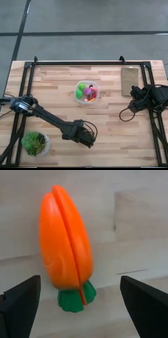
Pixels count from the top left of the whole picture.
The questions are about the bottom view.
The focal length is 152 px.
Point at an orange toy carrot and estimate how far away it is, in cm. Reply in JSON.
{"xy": [65, 244], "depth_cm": 9.8}
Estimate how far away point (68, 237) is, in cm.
9.9
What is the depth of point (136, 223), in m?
0.14
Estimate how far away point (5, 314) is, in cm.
5.8
